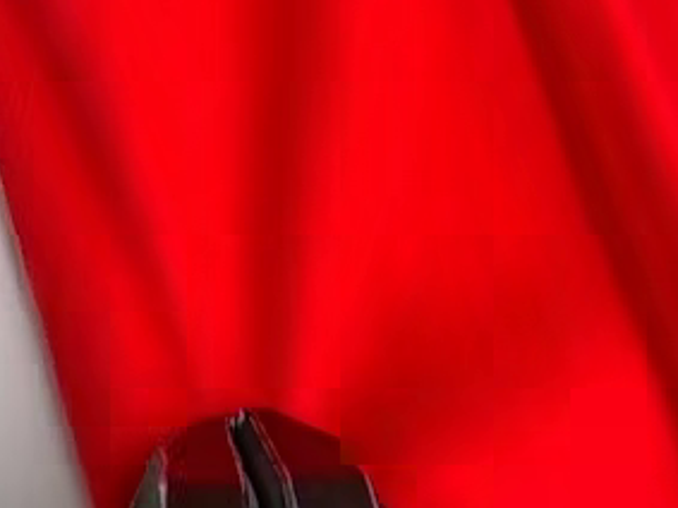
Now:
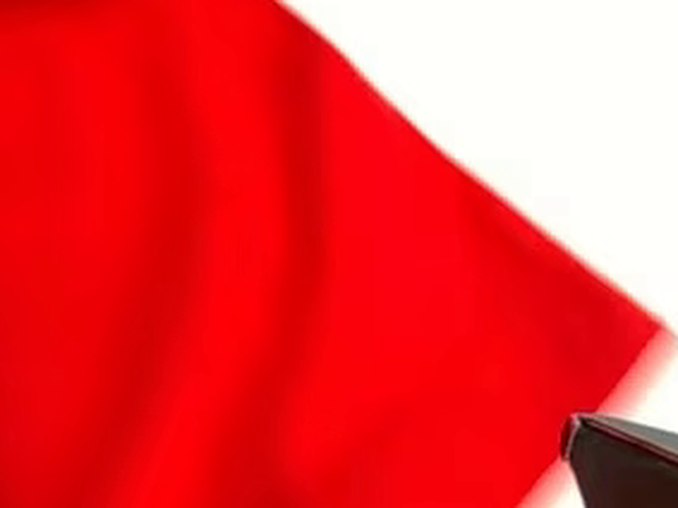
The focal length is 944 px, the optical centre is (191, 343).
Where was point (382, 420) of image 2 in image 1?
out of view
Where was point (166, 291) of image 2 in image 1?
out of view
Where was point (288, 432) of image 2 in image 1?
out of view
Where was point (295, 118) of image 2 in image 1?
out of view
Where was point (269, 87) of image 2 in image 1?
out of view
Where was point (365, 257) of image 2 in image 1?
out of view
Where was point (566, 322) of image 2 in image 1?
out of view
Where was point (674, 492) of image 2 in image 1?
on the gripper
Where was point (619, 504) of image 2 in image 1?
on the gripper
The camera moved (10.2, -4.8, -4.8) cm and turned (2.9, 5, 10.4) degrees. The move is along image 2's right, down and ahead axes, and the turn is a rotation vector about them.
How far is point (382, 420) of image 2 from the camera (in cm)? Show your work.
In image 1: out of view, so can't triangulate
Estimated depth: about 17.0 cm
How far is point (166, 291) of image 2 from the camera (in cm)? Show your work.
In image 1: out of view, so can't triangulate
Estimated depth: about 17.4 cm
